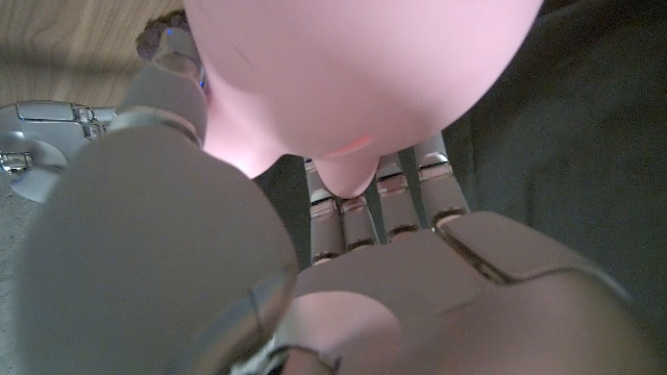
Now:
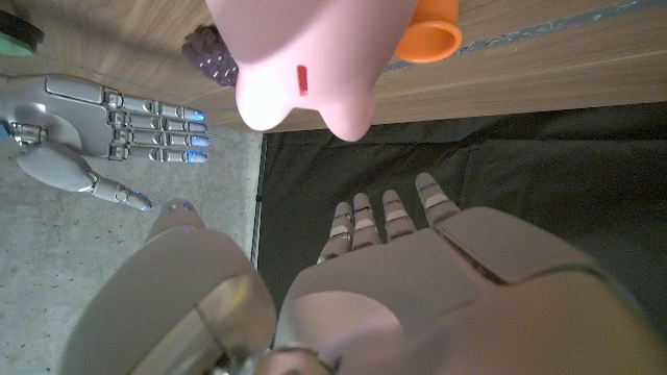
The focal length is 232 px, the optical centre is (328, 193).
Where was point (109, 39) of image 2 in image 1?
[59, 66]
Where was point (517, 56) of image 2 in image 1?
out of view
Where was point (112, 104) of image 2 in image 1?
[83, 119]
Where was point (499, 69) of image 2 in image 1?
out of view
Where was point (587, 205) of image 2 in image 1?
[516, 83]
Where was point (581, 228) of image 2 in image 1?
[517, 104]
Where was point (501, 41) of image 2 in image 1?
out of view
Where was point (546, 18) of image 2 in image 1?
out of view
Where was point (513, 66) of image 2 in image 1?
out of view
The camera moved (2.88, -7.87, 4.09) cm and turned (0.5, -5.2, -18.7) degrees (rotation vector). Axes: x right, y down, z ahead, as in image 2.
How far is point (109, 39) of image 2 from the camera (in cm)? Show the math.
Same point in image 1: (59, 66)
Lens distortion: small, but non-square pixels can throw off triangulation
Depth by eye ≈ 35.0 cm
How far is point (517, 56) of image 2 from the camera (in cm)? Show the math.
Same point in image 1: out of view, so can't triangulate
Depth by eye ≈ 27.7 cm
